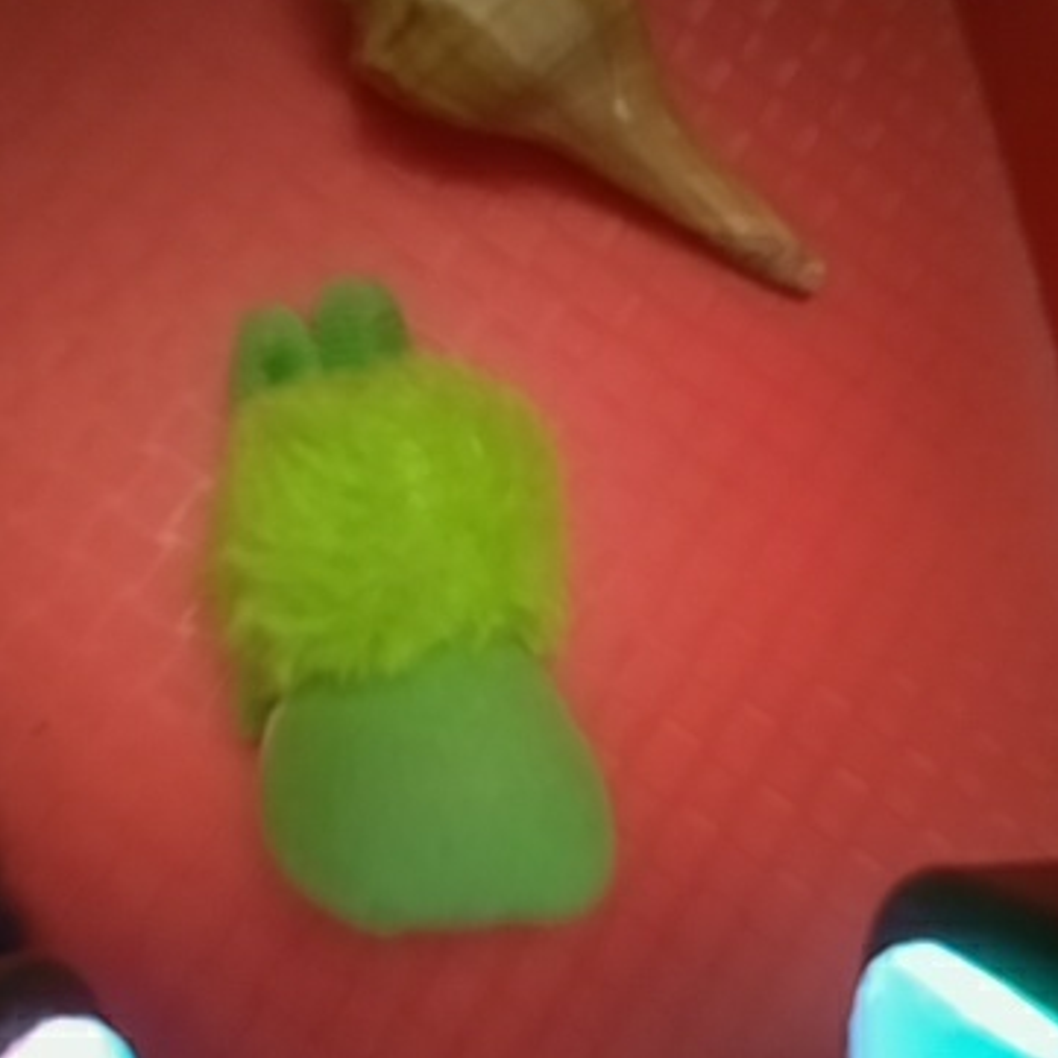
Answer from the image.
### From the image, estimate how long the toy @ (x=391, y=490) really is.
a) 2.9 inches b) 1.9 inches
a) 2.9 inches

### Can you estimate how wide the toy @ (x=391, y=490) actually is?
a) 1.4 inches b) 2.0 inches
a) 1.4 inches

